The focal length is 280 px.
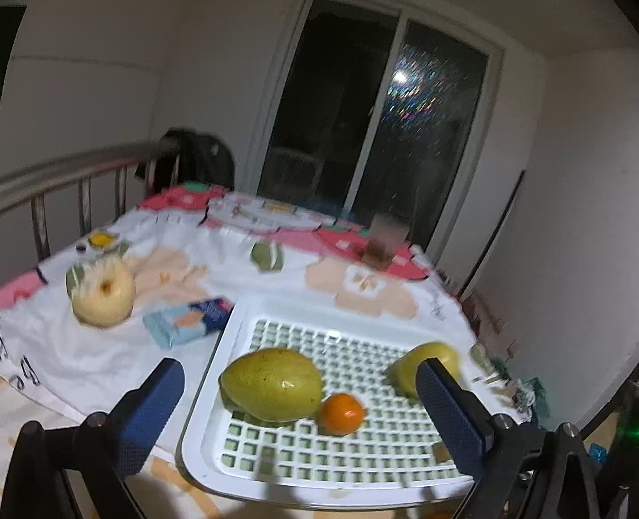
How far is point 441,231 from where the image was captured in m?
2.063

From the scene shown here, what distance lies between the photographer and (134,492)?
4.57 inches

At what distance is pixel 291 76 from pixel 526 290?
87.94 inches

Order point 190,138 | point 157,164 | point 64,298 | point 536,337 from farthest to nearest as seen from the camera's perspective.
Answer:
point 536,337 > point 190,138 > point 157,164 > point 64,298

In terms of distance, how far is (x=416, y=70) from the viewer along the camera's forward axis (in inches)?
64.35

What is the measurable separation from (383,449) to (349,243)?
1.819 ft

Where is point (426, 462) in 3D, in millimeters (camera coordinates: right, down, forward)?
(112, 197, 208)

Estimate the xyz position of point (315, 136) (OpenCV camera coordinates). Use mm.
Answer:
(-17, -928, 1973)

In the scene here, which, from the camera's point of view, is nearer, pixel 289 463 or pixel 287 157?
pixel 289 463

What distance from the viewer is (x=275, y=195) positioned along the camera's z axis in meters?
2.198

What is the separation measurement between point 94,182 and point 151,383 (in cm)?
196.6

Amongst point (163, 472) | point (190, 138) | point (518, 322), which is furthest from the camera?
point (518, 322)

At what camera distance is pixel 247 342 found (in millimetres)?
300

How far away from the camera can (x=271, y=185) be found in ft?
7.115

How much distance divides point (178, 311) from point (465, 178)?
2.147m

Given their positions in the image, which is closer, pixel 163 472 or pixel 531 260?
pixel 163 472

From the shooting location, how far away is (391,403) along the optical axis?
10.85 inches

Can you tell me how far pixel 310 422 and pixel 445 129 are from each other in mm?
2160

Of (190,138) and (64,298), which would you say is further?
(190,138)

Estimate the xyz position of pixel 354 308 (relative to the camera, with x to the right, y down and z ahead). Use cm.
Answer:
(5.9, 8.0, 45.6)

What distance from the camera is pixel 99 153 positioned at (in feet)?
1.416

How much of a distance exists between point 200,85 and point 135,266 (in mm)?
1972

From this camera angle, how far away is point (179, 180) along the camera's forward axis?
827 millimetres
